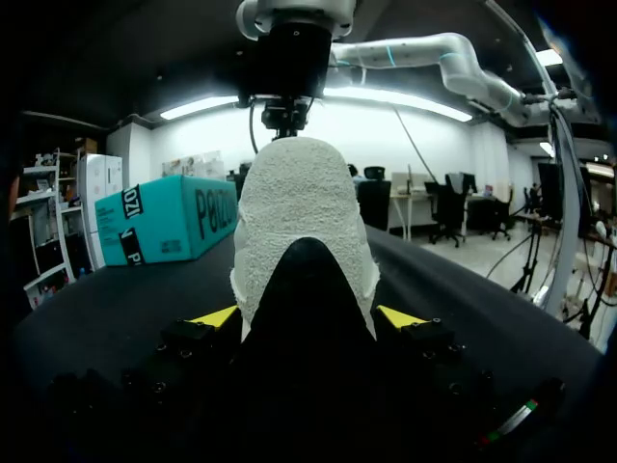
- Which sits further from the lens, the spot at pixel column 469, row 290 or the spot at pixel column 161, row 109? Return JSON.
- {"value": "spot at pixel column 161, row 109"}
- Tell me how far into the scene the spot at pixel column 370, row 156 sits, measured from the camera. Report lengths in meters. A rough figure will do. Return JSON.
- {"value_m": 3.1}
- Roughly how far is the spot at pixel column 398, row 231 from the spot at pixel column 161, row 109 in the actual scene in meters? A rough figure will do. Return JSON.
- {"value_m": 4.6}
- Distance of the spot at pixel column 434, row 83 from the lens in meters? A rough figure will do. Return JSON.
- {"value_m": 2.4}
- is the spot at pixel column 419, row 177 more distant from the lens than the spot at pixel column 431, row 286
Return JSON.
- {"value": true}
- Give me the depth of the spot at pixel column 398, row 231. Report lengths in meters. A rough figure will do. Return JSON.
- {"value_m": 3.4}
